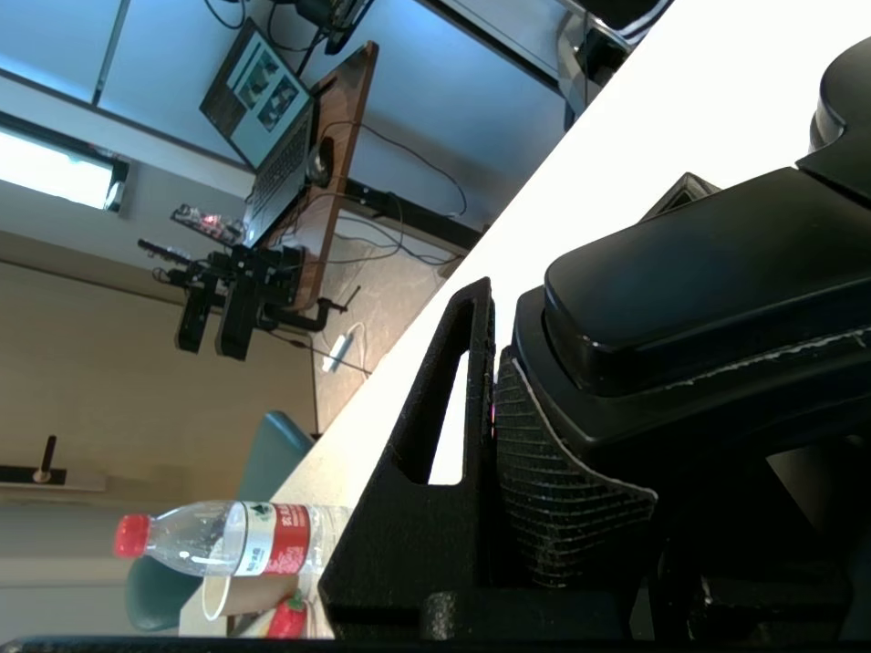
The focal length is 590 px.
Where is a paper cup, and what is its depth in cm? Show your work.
Location: (241, 595)
Edges: (201, 598), (285, 596)
Span in the image = √((285 − 201)² + (598 − 596)²) = 84 px
Physical span ≈ 9.3 cm
Depth = focal length × physical span / span in the image = 590 × 9.3 / 84 = 65.3 cm
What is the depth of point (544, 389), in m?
0.07
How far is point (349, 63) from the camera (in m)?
1.17
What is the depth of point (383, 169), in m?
1.71
